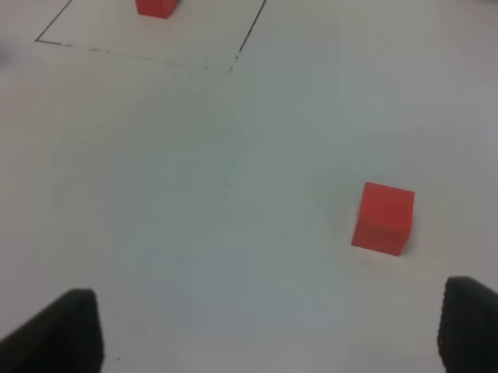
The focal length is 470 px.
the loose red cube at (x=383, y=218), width 0.041 metres.
